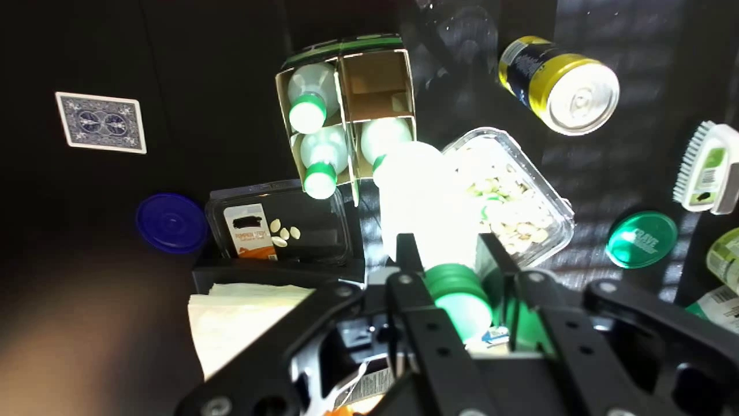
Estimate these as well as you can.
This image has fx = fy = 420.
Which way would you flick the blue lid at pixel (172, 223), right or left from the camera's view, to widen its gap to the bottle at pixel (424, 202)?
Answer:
left
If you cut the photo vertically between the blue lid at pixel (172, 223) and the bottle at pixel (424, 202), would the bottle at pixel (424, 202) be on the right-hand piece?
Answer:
yes
